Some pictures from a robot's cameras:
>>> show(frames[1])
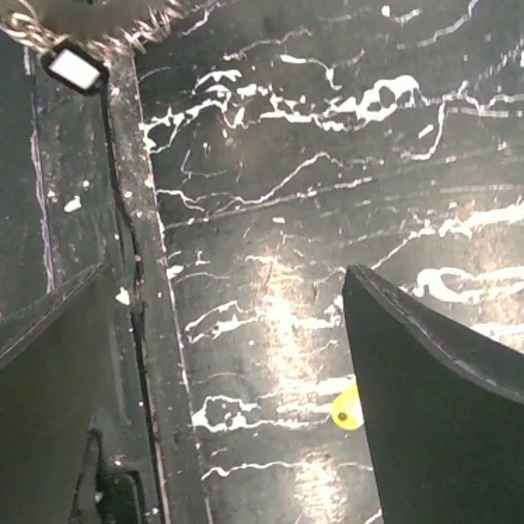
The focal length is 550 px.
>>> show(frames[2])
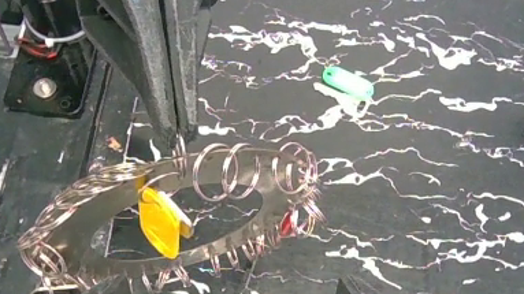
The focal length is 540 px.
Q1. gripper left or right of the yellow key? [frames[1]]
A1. left

